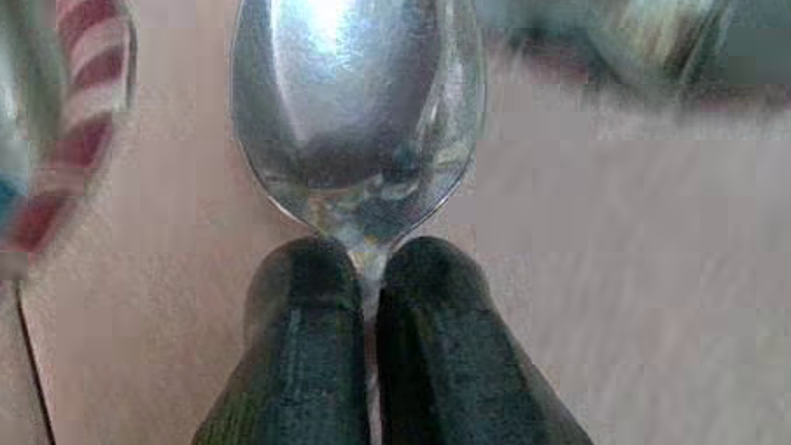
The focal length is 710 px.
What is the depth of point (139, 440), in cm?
11.1
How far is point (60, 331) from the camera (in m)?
0.120
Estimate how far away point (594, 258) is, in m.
0.136
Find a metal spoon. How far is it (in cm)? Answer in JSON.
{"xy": [361, 84], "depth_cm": 11.2}
